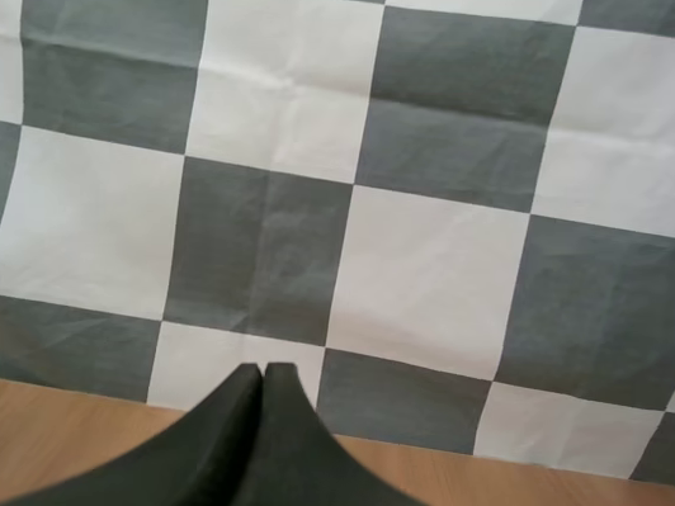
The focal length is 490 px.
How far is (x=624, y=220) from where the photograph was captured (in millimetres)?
424

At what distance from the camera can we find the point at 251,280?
45.6cm

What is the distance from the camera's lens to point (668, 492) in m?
0.474

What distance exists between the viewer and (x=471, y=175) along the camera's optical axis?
434 millimetres

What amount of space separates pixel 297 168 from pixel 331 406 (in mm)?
226

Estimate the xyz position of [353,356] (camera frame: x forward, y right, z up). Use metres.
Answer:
(0.464, 0.014, -0.098)

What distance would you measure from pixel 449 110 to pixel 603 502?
37.3 centimetres

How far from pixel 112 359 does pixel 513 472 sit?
38.7 centimetres

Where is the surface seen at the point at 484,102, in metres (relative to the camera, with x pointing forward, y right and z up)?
(0.422, 0.125, 0.129)

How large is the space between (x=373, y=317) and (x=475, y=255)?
10.7 centimetres

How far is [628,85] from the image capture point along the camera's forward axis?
40.7cm

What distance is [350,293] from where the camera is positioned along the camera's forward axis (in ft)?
1.491

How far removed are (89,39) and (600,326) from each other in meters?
0.520

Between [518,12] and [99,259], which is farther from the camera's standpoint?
[99,259]

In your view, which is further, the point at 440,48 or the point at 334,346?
the point at 334,346

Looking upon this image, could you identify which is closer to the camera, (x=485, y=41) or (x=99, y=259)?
(x=485, y=41)

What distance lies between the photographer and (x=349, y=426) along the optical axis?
1.532ft

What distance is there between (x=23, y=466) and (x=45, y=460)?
0.55 inches

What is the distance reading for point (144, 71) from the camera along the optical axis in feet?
1.410

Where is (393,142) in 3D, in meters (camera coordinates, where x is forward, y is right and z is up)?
(0.434, 0.049, 0.097)

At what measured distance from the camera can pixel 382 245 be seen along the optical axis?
0.447 m
